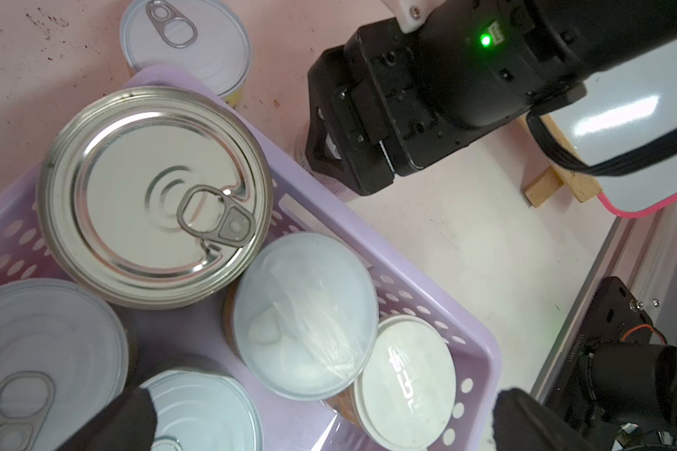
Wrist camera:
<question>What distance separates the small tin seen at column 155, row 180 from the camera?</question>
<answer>0.145 meters</answer>
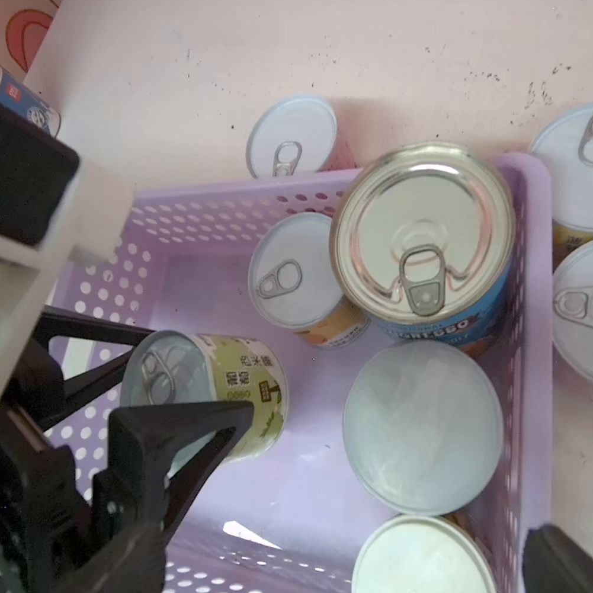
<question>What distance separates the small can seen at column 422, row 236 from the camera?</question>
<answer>0.192 meters</answer>
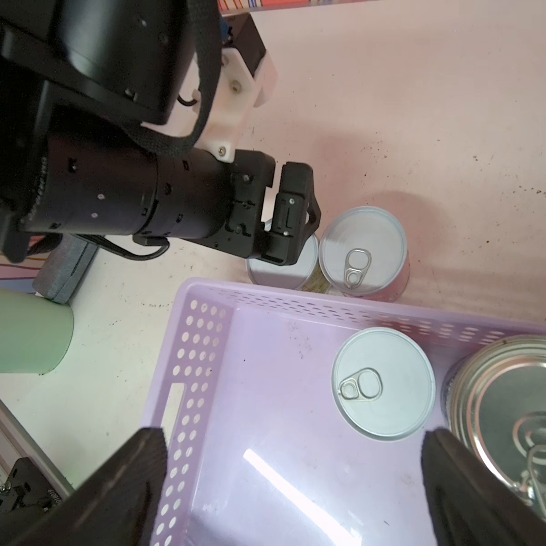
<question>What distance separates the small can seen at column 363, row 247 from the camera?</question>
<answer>0.267 meters</answer>
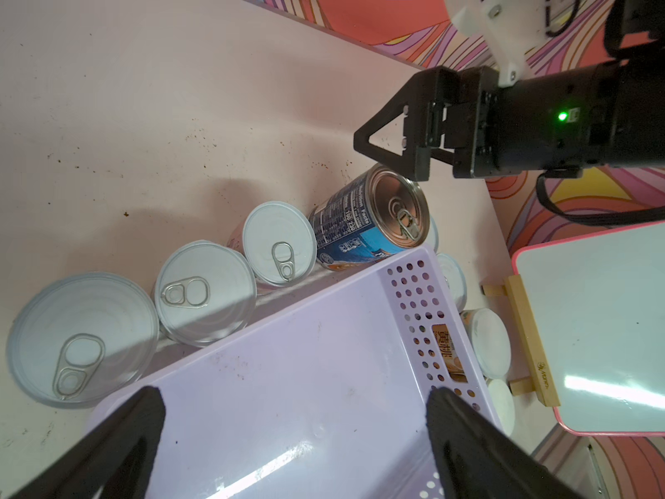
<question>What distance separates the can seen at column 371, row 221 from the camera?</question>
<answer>0.252 meters</answer>
